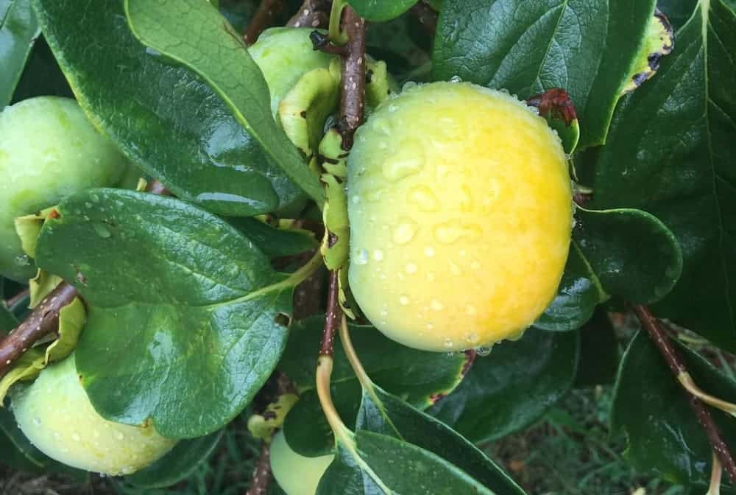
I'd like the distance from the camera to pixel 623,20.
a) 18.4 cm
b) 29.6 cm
b) 29.6 cm
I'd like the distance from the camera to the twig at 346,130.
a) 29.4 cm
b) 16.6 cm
a) 29.4 cm
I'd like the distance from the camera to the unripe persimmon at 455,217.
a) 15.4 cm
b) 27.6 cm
b) 27.6 cm
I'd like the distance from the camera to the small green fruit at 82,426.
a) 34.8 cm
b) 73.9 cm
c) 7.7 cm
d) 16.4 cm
a) 34.8 cm
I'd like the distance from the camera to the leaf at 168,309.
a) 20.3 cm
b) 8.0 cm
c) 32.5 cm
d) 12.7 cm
c) 32.5 cm
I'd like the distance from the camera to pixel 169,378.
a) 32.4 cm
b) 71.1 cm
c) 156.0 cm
a) 32.4 cm
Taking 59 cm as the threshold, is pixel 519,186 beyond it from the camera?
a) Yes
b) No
b) No
